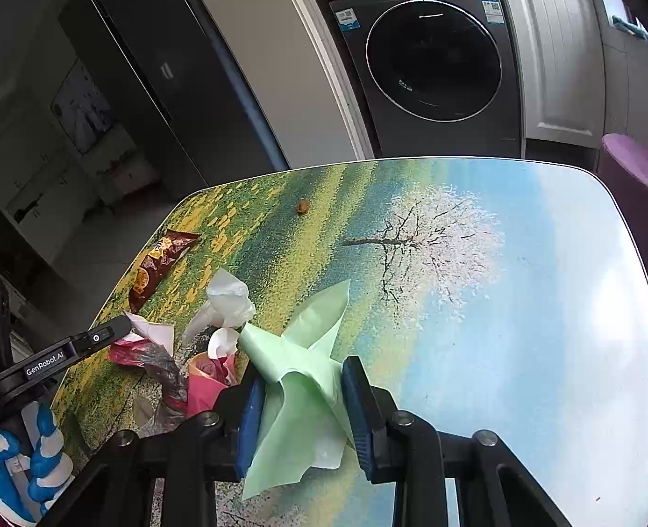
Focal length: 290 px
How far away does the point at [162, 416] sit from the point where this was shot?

14.6 centimetres.

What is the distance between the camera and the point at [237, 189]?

37.2 centimetres.

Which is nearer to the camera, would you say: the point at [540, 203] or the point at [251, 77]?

The point at [540, 203].

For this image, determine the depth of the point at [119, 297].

31.4 centimetres.

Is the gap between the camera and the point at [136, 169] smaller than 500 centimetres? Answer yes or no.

Yes.

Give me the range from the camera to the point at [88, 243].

239.2 centimetres.

